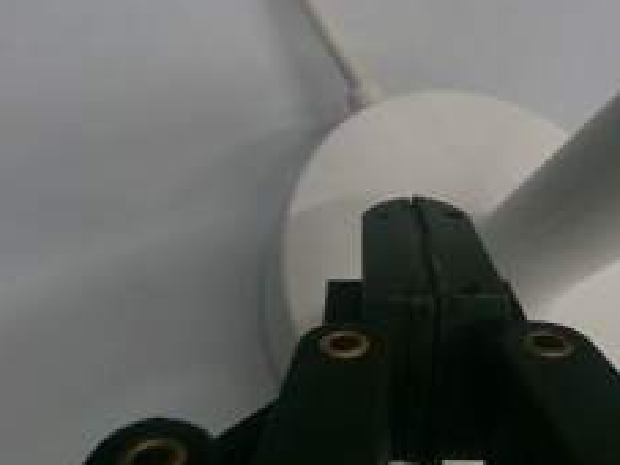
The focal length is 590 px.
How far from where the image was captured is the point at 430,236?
9.2 centimetres

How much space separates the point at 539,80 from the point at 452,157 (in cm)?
8.3

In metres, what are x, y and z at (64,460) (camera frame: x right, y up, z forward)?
(-0.051, -0.047, 0.128)

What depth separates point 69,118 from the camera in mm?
159

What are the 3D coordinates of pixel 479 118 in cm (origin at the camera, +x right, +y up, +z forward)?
(4.4, 2.9, 15.0)

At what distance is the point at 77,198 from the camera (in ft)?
0.494

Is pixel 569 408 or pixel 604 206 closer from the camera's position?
pixel 569 408

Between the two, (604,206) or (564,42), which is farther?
(564,42)

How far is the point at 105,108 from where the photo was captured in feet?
0.531

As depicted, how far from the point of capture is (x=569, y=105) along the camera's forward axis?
20.1 centimetres

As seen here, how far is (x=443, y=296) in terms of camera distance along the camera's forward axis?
77 mm

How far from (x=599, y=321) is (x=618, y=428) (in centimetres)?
8.4

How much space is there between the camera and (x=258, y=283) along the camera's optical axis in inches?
5.96

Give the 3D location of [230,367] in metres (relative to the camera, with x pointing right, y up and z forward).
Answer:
(-0.018, -0.032, 0.142)

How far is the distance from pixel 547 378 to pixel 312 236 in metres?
0.070

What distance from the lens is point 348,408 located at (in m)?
0.061

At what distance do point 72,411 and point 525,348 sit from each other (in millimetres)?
101

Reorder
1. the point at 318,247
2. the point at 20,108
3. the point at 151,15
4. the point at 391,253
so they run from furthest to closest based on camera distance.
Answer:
1. the point at 151,15
2. the point at 20,108
3. the point at 318,247
4. the point at 391,253

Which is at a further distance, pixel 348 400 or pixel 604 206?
pixel 604 206

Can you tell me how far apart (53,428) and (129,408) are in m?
0.015

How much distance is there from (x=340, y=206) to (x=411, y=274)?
0.168 ft

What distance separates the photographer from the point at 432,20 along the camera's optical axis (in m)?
0.203

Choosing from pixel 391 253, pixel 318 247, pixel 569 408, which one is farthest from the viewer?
pixel 318 247
